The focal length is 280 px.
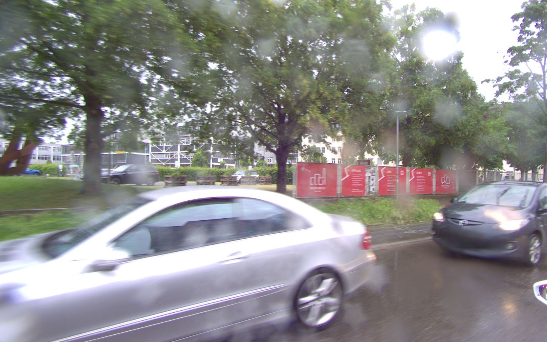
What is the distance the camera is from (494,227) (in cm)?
505

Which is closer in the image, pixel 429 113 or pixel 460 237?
pixel 460 237

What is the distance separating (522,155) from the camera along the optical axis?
89.6ft

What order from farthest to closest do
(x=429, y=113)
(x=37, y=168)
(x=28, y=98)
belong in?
1. (x=37, y=168)
2. (x=429, y=113)
3. (x=28, y=98)

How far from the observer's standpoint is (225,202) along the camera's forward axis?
268 centimetres

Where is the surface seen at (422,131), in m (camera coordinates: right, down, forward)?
(10.63, -2.90, 20.36)

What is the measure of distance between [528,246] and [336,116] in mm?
7809

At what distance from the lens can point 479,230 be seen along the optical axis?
201 inches

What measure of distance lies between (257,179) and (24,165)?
1861cm

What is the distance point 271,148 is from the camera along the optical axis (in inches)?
598

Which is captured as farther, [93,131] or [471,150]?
[471,150]

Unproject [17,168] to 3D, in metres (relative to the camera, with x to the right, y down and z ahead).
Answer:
(-18.57, -0.31, 20.19)

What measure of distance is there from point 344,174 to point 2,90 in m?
13.4

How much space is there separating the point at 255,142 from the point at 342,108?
705 cm

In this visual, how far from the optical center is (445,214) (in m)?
5.58

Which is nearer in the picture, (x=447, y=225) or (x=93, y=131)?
(x=447, y=225)

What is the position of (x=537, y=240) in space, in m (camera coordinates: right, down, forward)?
(4.50, 1.12, 4.82)

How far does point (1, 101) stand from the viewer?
9651 mm

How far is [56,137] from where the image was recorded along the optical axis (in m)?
15.1

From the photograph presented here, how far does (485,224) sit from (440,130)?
16922 millimetres

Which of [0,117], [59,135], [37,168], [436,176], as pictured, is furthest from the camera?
[37,168]

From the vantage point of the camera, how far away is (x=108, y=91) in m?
5.85

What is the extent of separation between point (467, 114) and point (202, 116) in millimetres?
15225
